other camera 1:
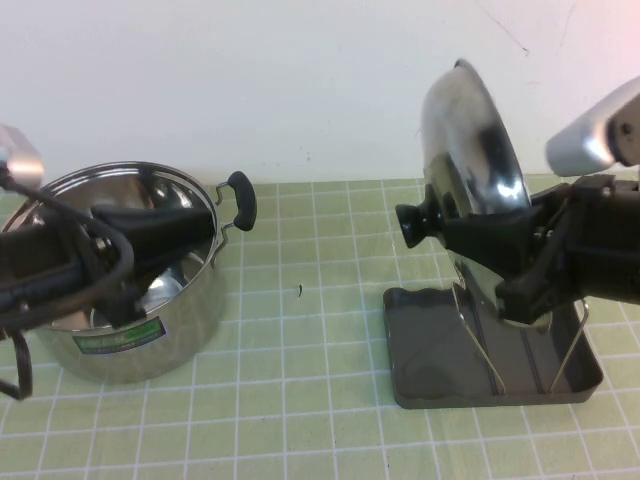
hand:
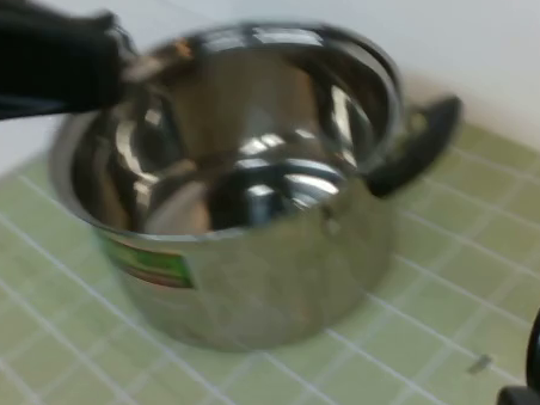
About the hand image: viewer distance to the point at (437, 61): 59.6 cm
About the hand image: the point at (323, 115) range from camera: 56.0 cm
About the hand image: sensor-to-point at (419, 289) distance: 49.5 cm
